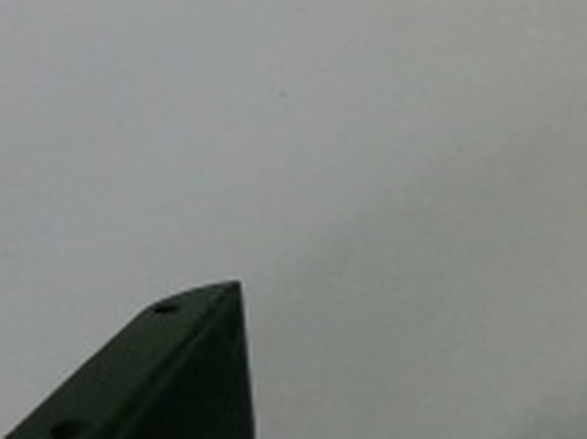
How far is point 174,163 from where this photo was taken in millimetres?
207

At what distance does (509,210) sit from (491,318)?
0.027 meters

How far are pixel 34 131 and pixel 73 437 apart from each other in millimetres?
169

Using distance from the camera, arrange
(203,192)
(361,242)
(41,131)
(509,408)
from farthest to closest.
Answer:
1. (41,131)
2. (203,192)
3. (361,242)
4. (509,408)

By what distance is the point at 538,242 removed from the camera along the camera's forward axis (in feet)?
0.539

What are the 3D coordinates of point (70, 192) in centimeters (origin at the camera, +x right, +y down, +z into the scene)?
(-5.3, -0.6, 21.0)

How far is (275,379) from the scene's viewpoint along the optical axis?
0.165 meters

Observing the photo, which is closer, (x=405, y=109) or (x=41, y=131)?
(x=405, y=109)

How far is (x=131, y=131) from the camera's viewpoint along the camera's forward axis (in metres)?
0.217

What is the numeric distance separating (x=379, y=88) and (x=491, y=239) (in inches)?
2.15

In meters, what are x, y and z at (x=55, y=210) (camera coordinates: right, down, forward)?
(-0.056, -0.002, 0.209)

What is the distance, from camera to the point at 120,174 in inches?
8.24

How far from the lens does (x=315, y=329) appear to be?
0.555 feet

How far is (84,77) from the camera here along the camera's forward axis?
0.764ft

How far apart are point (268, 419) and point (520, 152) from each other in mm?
82

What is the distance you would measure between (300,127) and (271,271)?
0.041 metres

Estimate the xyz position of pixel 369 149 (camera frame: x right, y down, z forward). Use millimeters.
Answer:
(19, -17, 192)

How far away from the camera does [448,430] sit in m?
0.148

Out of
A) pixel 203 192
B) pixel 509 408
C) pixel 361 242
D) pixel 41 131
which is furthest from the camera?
pixel 41 131

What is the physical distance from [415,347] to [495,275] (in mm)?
23

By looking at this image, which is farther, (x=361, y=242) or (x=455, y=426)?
(x=361, y=242)

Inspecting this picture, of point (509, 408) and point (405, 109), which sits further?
point (405, 109)

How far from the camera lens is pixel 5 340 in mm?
191
